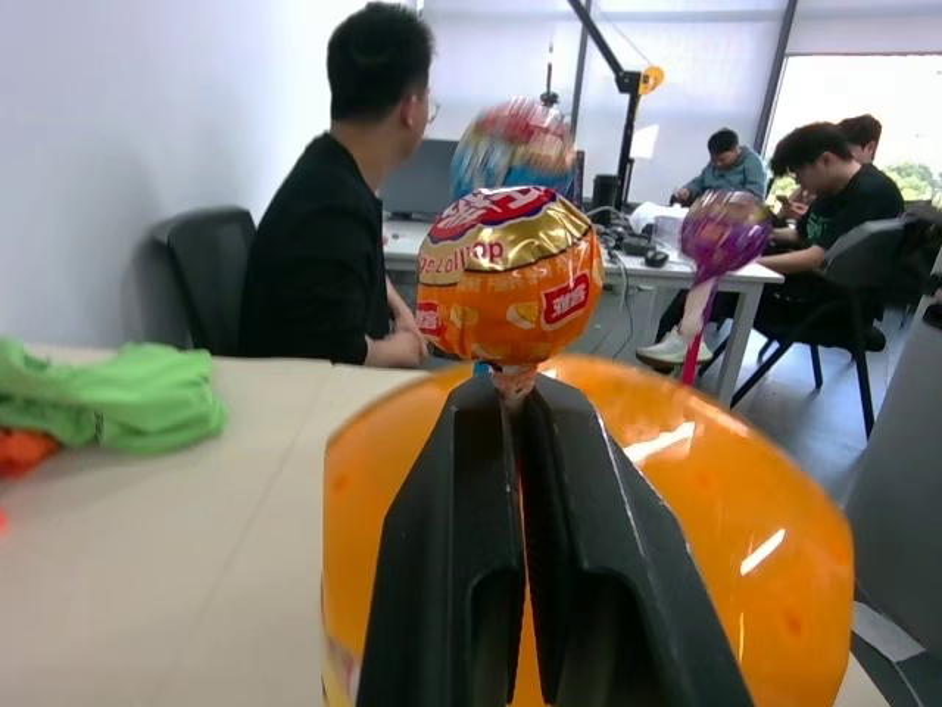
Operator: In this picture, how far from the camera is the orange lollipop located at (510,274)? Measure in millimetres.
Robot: 79mm.
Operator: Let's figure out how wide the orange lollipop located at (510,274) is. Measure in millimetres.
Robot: 27mm.
